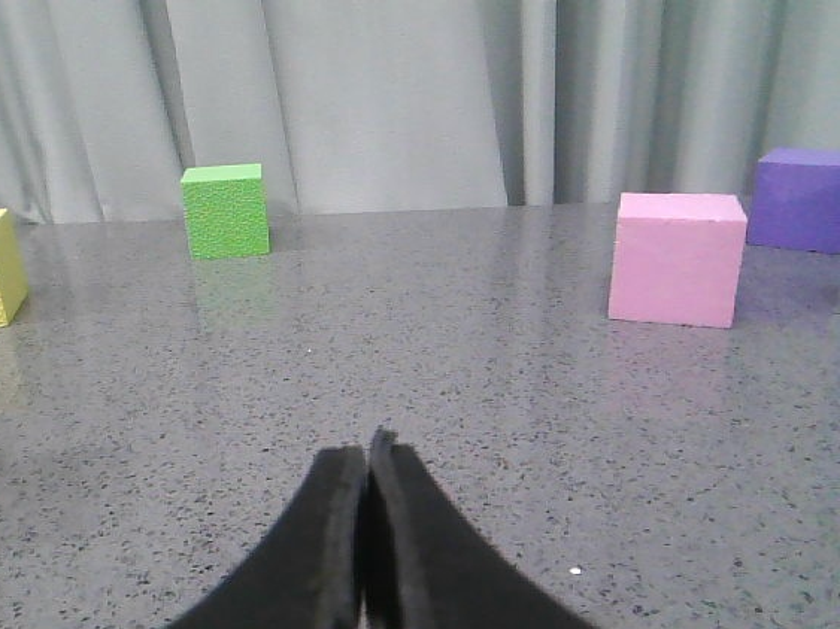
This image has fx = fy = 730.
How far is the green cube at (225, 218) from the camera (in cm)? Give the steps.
Real size ≈ 7.1 cm
Edge pixels: (220, 166), (229, 256)
Size in pixels = √((229 − 220)² + (256 − 166)²) = 90 px
Depth = focal length × real size ÷ size in pixels = 730 × 7.1 ÷ 90 = 57.6 cm
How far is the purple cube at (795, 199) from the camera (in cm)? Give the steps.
Real size ≈ 7.2 cm
Edge pixels: (793, 247), (798, 149)
Size in pixels = √((798 − 793)² + (247 − 149)²) = 98 px
Depth = focal length × real size ÷ size in pixels = 730 × 7.2 ÷ 98 = 53.6 cm
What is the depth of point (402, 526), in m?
0.086
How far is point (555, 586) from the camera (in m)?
0.224
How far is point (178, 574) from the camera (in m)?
0.238
